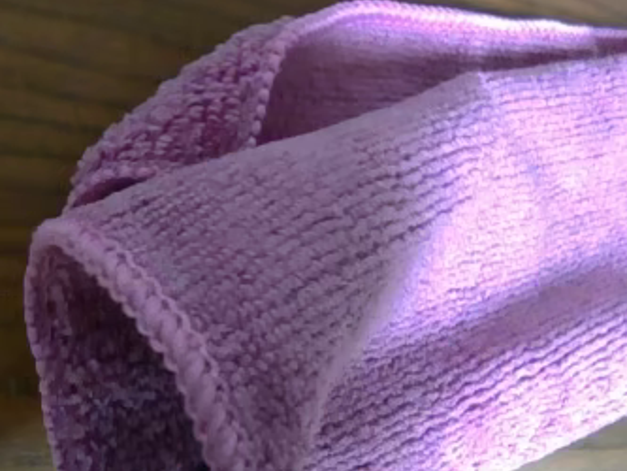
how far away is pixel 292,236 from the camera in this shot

9.4 centimetres

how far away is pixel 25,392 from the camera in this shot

10.0 centimetres

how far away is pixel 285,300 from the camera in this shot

8.7 centimetres

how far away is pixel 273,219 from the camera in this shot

9.4 centimetres

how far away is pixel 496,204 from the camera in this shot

14.2 centimetres

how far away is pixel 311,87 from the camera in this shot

12.9 centimetres

